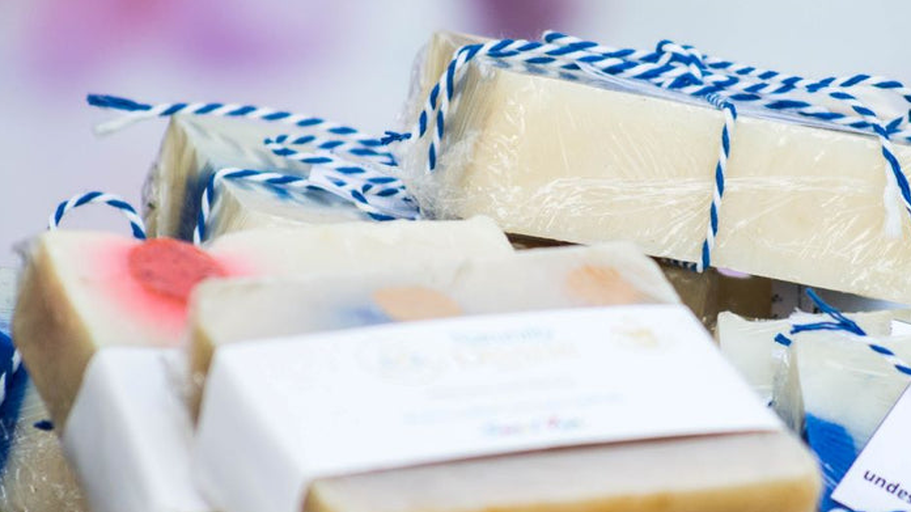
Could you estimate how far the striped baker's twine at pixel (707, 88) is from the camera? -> 379 mm
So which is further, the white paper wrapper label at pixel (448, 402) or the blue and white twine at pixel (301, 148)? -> the blue and white twine
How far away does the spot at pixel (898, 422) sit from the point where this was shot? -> 329 mm
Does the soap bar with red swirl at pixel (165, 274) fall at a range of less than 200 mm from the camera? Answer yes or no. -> no
